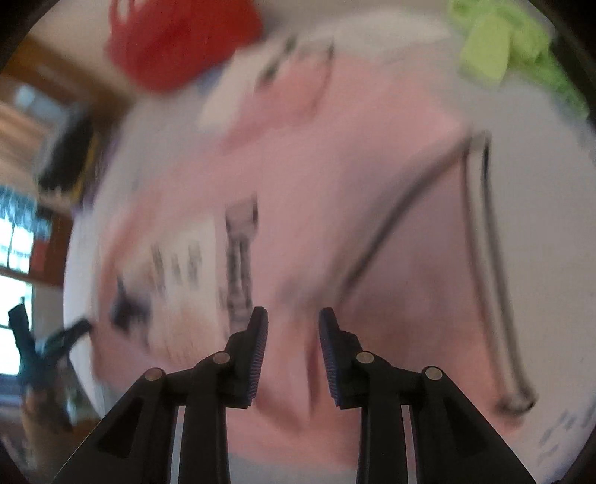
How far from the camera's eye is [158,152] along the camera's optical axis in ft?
1.00

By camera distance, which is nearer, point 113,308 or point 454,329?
point 454,329

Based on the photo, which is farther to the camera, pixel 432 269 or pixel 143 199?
pixel 143 199

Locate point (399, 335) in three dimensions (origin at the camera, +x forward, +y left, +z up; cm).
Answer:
(12.6, -6.7, -5.3)

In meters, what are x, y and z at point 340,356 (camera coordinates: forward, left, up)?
(0.079, -0.018, -0.040)

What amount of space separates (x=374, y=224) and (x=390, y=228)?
12 millimetres

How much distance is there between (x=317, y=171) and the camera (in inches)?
6.89

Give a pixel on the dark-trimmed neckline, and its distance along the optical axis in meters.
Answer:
(480, 242), 0.114 meters

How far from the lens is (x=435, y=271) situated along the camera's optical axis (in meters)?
0.12

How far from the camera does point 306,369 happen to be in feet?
0.48

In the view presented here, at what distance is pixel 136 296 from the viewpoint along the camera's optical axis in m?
0.24

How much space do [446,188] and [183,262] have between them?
243mm

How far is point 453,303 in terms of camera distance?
116 mm

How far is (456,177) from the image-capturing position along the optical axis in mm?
128

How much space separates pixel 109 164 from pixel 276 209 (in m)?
0.62

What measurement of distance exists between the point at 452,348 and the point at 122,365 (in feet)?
1.32

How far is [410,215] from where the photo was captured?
0.14m

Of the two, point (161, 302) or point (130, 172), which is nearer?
point (161, 302)
